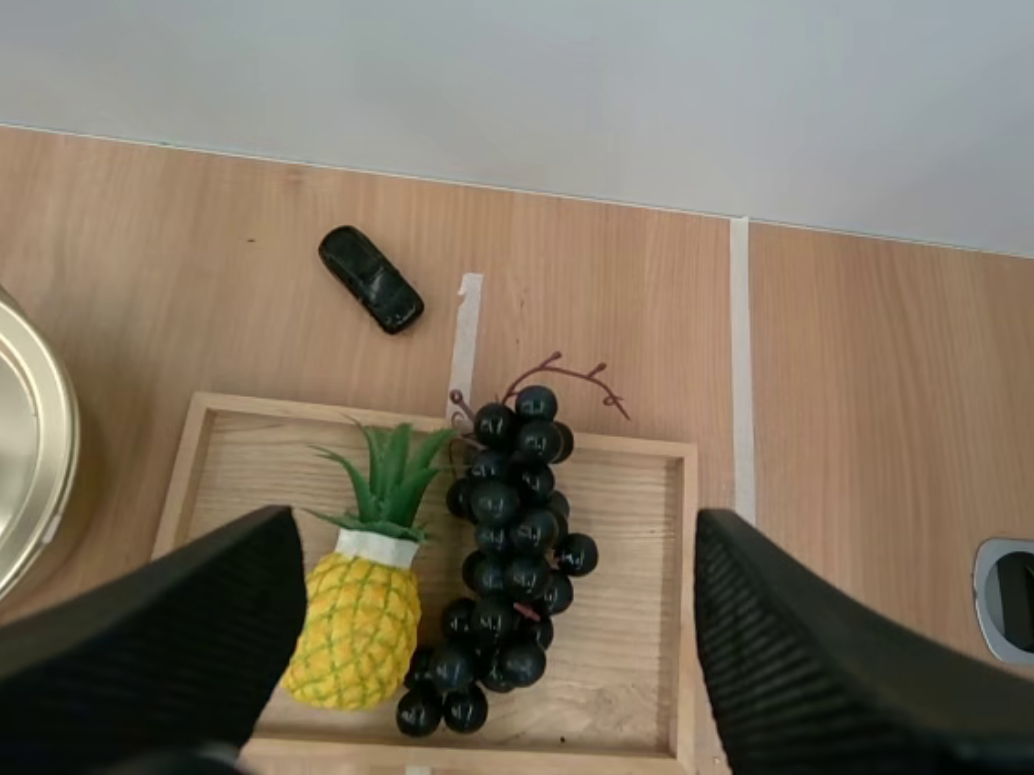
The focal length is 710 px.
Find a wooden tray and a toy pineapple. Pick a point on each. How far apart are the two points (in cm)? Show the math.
Wooden tray: pixel (612, 706), depth ~ 34.9 cm
Toy pineapple: pixel (357, 643), depth ~ 29.1 cm
Offset in the image plane ~ 12.2 cm
Depth offset = 34.9 - 29.1 = 5.8 cm
Distance = sqrt(offset in the image plane**2 + depth offset**2) = sqrt(12.2**2 + 5.8**2) = 13.5 cm
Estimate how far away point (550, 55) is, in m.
0.33
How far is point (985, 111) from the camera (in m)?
0.34
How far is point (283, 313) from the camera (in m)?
0.40
